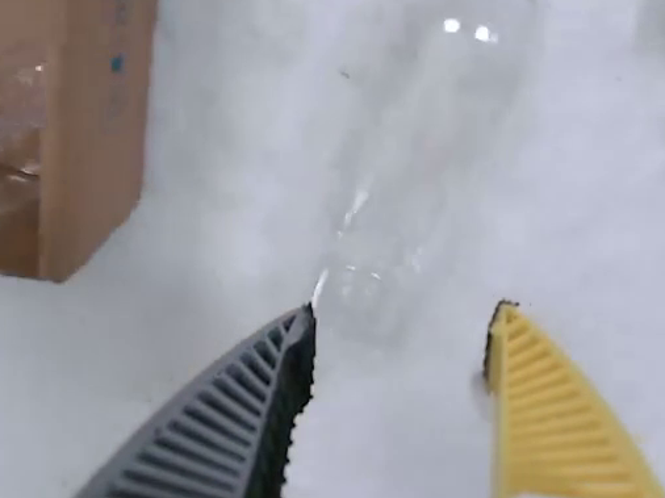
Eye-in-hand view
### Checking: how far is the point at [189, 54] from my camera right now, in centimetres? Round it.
17 centimetres

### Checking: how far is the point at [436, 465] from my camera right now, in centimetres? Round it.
23 centimetres

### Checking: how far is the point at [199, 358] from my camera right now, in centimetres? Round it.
21 centimetres

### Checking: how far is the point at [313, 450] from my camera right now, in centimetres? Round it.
23 centimetres

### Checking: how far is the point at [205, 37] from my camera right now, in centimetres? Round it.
16 centimetres

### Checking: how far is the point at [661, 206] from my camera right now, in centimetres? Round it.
18 centimetres

